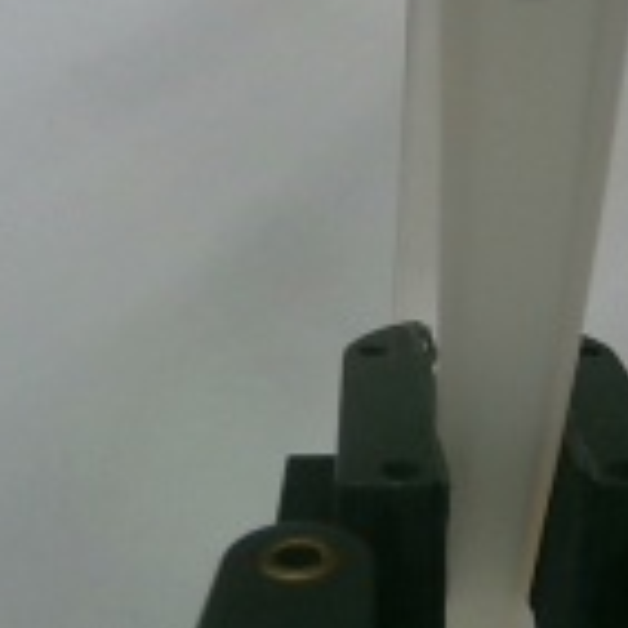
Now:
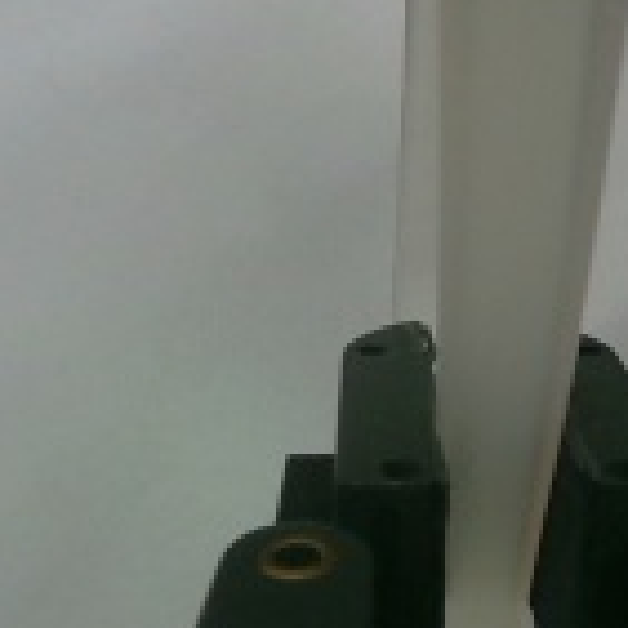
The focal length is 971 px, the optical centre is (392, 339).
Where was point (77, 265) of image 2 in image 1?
[130, 238]
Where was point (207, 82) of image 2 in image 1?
[227, 64]
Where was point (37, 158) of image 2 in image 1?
[76, 144]
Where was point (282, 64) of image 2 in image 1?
[297, 44]
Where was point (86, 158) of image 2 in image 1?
[123, 141]
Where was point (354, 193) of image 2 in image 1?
[382, 155]
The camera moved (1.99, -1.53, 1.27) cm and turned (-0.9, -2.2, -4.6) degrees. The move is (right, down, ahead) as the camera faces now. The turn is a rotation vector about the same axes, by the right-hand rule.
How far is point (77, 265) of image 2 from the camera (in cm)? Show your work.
Same point in image 1: (130, 238)
Lens distortion: small
Without the rotation = (130, 238) rotated by (0.9, 2.2, 4.6) degrees = (179, 205)
Disparity in x = 179 - 77 = 102 px
Pixels from centre = 179 - 392 = -213 px
Depth = (focal length × move right - pixels from centre × move ahead) / disparity = (971 × 1.99 - (-213) × 1.27) / 102 = (1932.29 - (-270.51)) / 102 = 2202.8 / 102 = 21.6 cm
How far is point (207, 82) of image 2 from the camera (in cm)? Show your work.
Same point in image 1: (227, 64)
Lens distortion: small
Without the rotation = (227, 64) rotated by (0.9, 2.2, 4.6) degrees = (288, 38)
Disparity in x = 288 - 207 = 81 px
Pixels from centre = 288 - 392 = -104 px
Depth = (focal length × move right - pixels from centre × move ahead) / disparity = (971 × 1.99 - (-104) × 1.27) / 81 = (1932.29 - (-132.08)) / 81 = 2064.37 / 81 = 25.5 cm
